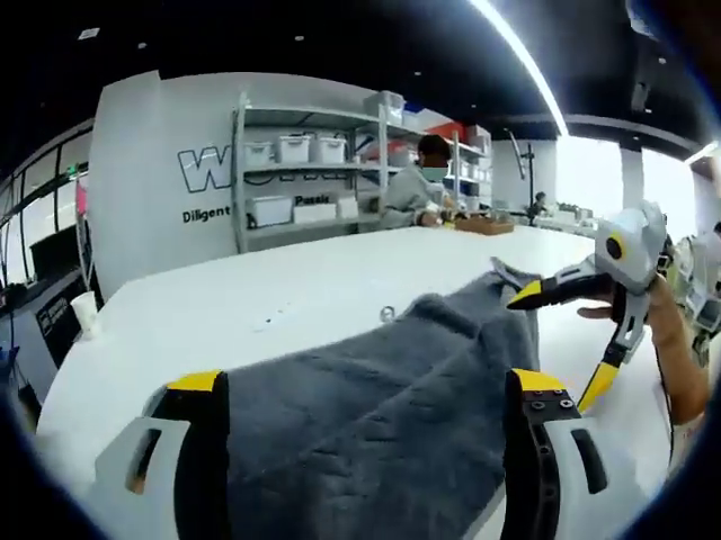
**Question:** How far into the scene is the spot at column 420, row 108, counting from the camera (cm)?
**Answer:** 348.1

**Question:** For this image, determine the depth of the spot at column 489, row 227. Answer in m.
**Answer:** 1.097

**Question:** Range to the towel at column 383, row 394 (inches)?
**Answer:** 8.1

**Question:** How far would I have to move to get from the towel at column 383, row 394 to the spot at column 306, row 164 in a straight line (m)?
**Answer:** 2.072

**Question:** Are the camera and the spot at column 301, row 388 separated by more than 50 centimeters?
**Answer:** No.

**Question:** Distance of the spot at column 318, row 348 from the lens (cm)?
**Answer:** 28.9

